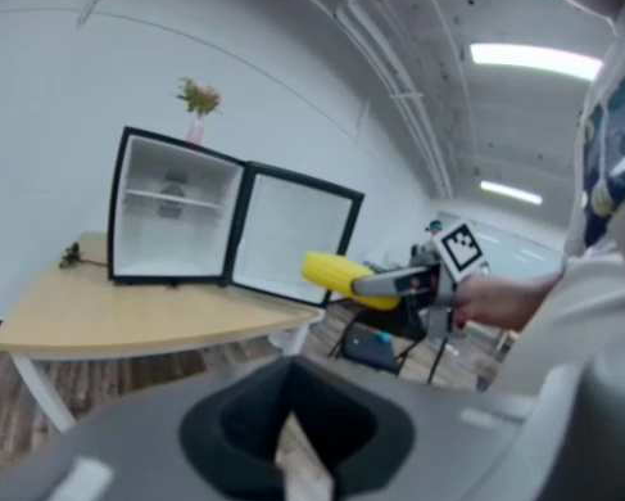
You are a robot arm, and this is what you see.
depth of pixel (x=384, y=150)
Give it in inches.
106.8 in
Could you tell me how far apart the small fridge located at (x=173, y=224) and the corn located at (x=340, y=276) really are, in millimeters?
745 mm
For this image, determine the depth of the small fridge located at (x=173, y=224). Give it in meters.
0.675 m
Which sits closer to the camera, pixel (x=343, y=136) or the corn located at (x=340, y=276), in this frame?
the corn located at (x=340, y=276)
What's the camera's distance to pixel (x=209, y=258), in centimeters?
76.8 cm
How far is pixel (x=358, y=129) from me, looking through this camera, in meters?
2.179 m
